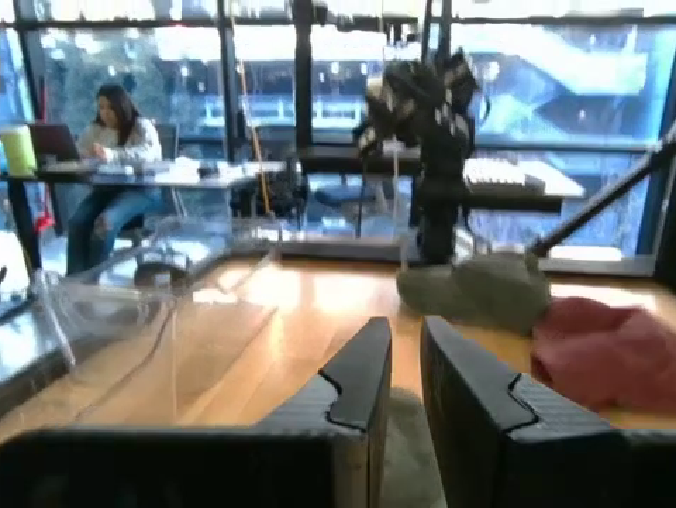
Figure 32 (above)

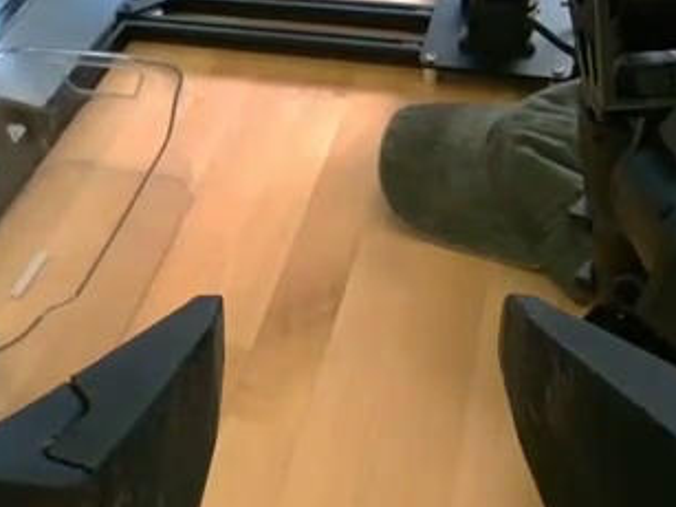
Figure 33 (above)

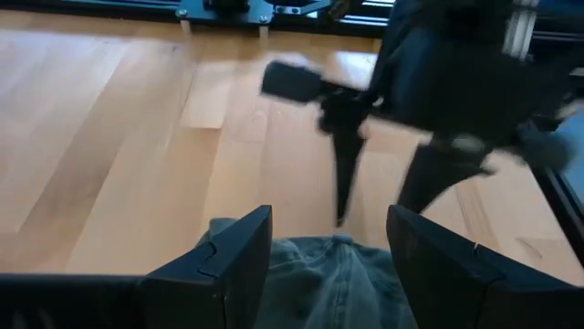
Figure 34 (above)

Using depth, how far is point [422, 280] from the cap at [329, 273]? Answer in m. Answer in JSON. {"answer_m": 0.14}
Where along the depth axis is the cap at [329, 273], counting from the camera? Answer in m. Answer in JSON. {"answer_m": 0.21}
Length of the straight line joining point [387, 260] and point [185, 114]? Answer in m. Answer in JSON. {"answer_m": 0.25}
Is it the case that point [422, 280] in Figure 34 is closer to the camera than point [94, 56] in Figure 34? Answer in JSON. {"answer": true}
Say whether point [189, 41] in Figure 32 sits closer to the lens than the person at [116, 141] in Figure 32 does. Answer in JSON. {"answer": false}
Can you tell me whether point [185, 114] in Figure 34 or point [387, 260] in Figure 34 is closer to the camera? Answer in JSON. {"answer": "point [387, 260] in Figure 34"}
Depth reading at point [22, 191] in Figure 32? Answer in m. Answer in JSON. {"answer_m": 2.69}
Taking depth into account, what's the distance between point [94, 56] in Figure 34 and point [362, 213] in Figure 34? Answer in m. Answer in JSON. {"answer_m": 0.37}
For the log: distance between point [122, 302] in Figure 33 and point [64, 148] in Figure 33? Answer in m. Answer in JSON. {"answer_m": 0.19}
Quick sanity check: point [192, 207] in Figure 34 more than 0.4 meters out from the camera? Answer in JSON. {"answer": false}
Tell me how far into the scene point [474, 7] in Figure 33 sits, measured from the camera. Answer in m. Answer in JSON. {"answer_m": 0.60}
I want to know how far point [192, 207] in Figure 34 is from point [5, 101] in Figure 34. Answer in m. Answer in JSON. {"answer_m": 0.24}
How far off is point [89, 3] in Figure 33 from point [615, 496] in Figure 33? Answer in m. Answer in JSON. {"answer_m": 2.62}
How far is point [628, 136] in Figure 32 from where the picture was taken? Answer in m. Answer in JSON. {"answer_m": 2.98}
